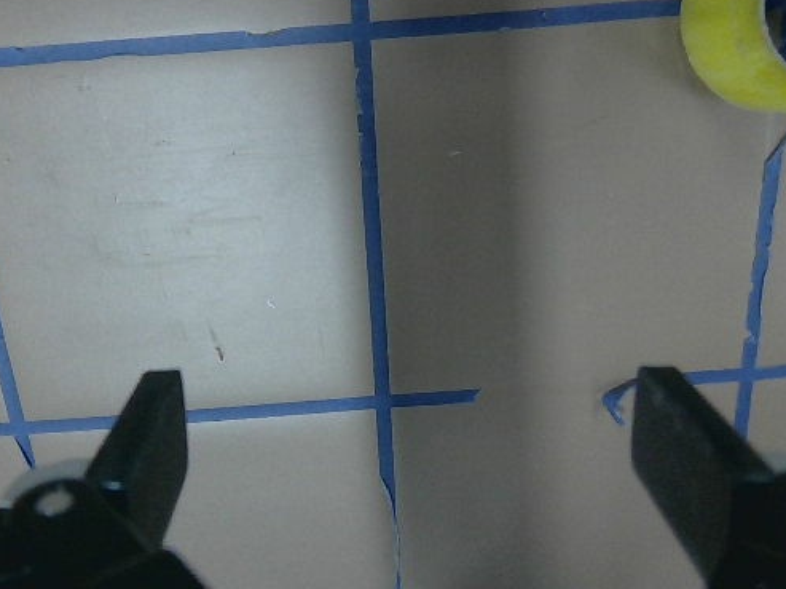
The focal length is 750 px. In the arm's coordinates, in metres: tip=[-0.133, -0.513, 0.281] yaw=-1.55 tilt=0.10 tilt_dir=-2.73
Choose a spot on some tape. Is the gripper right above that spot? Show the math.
Tape: at (726, 34)
Where the gripper would land: (365, 125)
Error right in the picture ≈ 0.180 m
Error up in the picture ≈ 0.051 m
Picture right, in the arm's axes = (cos(yaw), sin(yaw)) = (cos(-1.55), sin(-1.55)) = (0.021, -1.000)
Picture up, in the arm's axes = (-sin(yaw), cos(yaw)) = (1.000, 0.021)
Move = error right × picture right + error up × picture up = 0.180 × (0.021, -1.000) + 0.051 × (1.000, 0.021) = (0.055, -0.179) m
New position = tip + move = (-0.133, -0.513) + (0.055, -0.179) = (-0.078, -0.692) m
Distance to move = √(0.055² + (-0.179)²) = 0.187 m
Lined up (within 0.02 m)? 0.187 ≥ 0.02, so no
